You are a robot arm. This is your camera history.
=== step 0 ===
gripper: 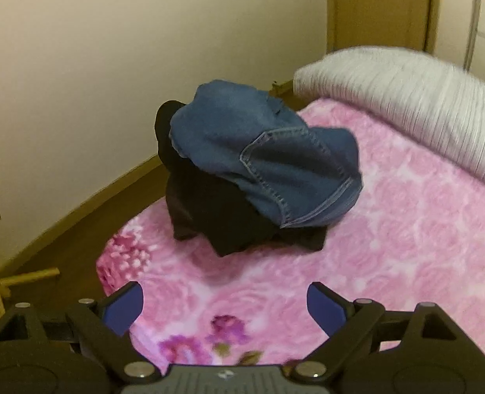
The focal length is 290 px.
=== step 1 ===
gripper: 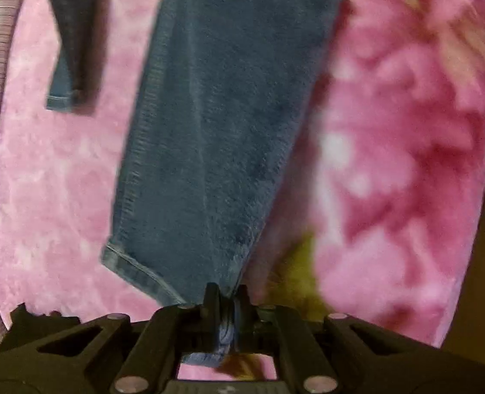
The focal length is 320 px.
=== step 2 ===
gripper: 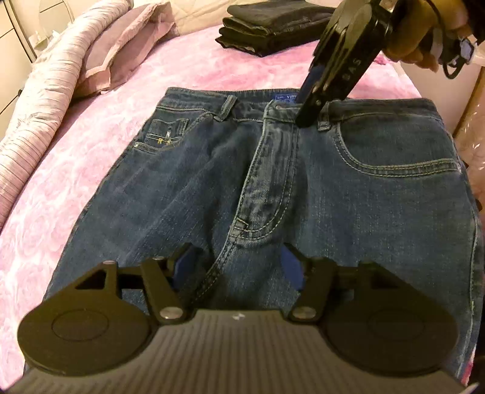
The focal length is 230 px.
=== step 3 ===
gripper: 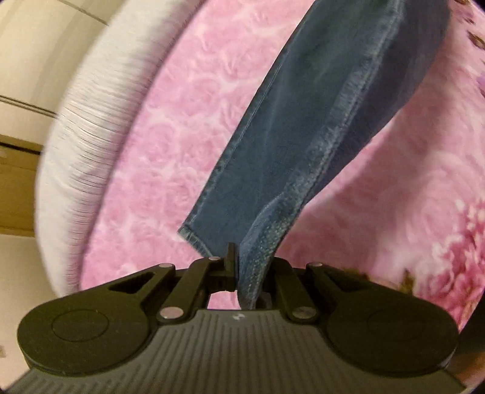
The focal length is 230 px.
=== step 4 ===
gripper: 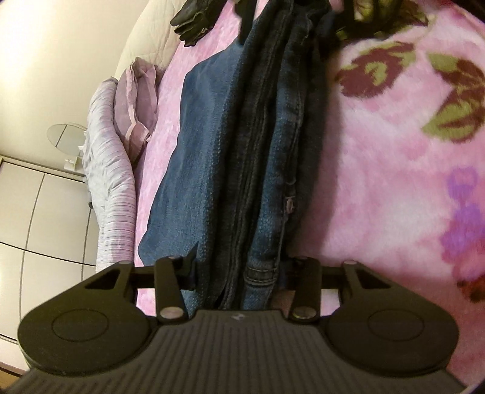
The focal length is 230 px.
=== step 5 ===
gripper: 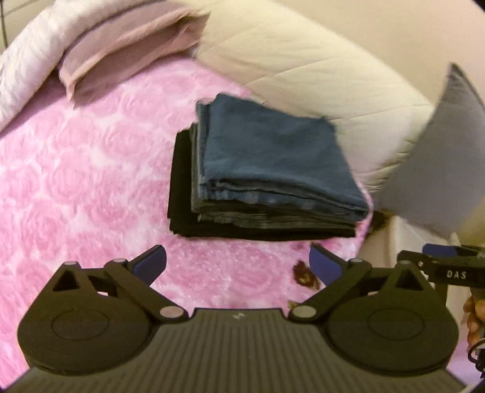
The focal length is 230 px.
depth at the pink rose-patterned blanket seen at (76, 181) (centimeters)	36
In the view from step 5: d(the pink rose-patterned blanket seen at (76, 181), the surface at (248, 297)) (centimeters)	39
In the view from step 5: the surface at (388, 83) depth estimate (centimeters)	43
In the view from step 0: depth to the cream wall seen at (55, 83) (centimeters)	101
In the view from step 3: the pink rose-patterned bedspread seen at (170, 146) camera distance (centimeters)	44
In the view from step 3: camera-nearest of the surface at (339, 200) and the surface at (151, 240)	surface at (339, 200)
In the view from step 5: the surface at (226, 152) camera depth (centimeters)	35
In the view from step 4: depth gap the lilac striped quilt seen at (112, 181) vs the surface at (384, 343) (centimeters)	67
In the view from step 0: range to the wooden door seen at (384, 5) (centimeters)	136
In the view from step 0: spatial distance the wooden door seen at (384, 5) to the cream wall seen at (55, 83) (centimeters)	185
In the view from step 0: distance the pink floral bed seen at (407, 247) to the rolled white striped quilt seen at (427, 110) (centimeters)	45
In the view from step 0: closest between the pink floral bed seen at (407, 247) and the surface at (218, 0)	pink floral bed seen at (407, 247)
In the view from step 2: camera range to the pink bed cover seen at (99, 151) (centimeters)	34
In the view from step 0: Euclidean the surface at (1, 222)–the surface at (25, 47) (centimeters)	85
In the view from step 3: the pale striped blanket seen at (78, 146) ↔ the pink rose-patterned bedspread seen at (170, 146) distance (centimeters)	29
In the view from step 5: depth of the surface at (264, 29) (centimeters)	51
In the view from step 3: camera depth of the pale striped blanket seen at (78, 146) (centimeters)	48
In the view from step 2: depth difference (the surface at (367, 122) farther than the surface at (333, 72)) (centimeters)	3
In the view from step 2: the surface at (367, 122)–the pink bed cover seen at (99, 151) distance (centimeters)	41
